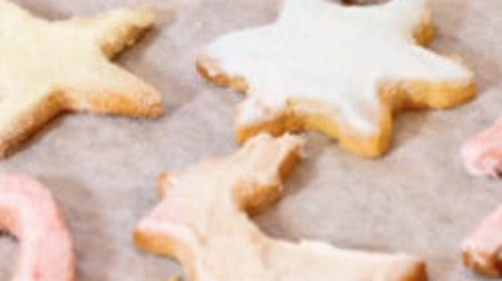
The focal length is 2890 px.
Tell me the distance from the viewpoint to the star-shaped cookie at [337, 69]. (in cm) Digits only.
91.9
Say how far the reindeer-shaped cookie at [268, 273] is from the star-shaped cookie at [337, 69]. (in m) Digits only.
0.098
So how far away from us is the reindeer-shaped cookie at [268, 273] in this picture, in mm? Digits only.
842
